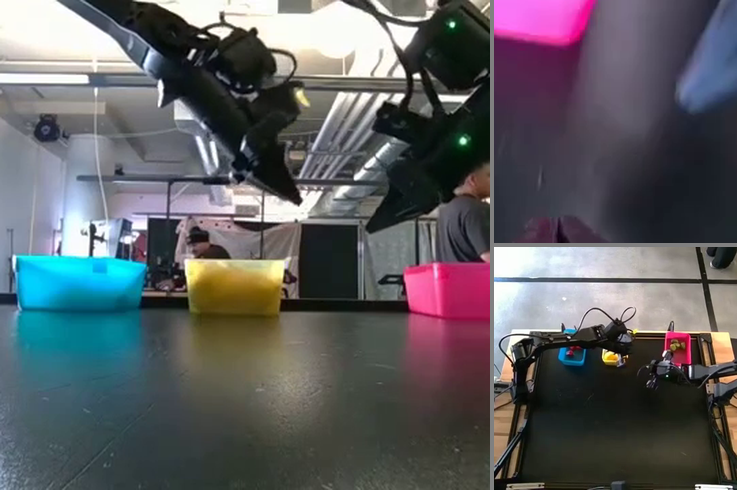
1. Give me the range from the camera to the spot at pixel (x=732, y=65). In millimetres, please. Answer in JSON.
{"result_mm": 165}
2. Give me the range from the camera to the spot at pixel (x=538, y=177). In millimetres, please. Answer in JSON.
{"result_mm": 251}
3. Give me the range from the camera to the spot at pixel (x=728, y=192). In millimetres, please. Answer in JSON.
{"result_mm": 267}
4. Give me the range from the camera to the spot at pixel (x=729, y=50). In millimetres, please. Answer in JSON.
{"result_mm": 164}
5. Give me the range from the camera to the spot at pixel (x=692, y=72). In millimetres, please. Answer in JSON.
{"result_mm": 170}
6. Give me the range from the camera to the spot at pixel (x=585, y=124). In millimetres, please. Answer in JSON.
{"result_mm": 275}
